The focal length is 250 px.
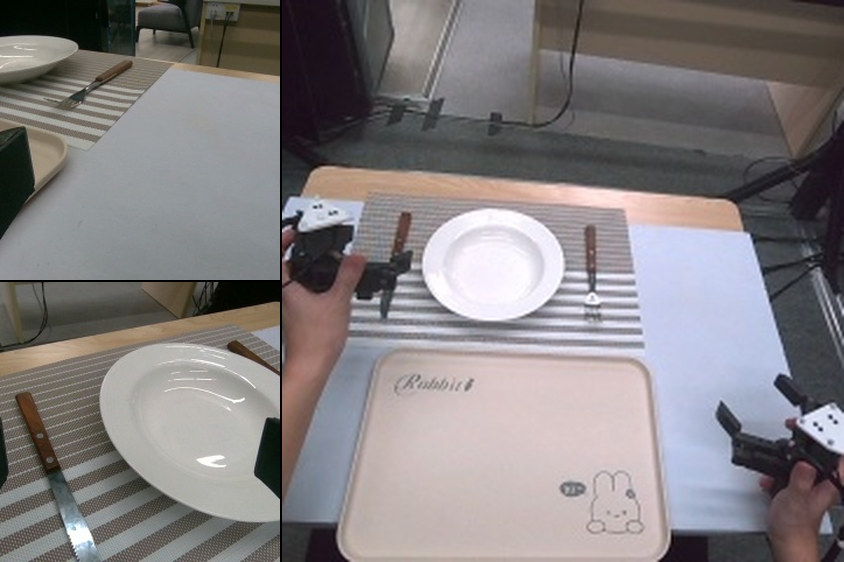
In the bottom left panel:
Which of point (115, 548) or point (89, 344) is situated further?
point (89, 344)

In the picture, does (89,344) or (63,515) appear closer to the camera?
(63,515)

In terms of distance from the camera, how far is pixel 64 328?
1694 mm

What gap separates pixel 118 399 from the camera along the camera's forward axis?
0.784 feet

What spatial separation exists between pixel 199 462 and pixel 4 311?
195.5cm

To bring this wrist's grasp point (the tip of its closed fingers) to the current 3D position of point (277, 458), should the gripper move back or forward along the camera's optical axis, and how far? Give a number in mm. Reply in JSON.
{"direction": "back", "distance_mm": 21}

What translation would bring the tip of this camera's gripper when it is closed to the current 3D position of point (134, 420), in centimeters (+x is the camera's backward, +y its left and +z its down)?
(-12.5, -0.1, -0.8)

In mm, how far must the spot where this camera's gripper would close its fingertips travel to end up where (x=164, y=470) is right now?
98

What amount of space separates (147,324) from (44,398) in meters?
1.75

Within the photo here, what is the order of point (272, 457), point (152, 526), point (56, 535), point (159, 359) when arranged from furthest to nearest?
point (159, 359)
point (152, 526)
point (56, 535)
point (272, 457)

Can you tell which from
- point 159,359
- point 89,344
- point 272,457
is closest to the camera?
point 272,457

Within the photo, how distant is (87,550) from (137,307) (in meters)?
2.12

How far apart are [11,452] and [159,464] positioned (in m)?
0.13

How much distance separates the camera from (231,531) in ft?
0.69

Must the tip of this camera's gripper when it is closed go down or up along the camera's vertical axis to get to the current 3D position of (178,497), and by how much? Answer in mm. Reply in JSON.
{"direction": "down", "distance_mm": 46}

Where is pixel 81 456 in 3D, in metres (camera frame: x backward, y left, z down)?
(-0.227, 0.054, 0.032)

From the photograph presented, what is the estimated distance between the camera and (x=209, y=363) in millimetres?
311

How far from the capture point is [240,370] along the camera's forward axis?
12.14 inches

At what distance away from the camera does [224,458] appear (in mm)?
253

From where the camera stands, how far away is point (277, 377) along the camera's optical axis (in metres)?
0.30

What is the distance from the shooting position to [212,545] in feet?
0.66

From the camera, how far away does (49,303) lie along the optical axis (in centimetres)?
188.1

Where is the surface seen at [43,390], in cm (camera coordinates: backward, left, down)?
(-27.4, 10.9, -3.7)

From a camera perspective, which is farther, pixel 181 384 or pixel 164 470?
pixel 181 384

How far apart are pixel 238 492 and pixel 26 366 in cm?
28.8

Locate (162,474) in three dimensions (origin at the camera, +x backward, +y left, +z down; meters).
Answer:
(-0.196, -0.016, 0.040)

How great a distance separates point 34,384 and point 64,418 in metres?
0.06
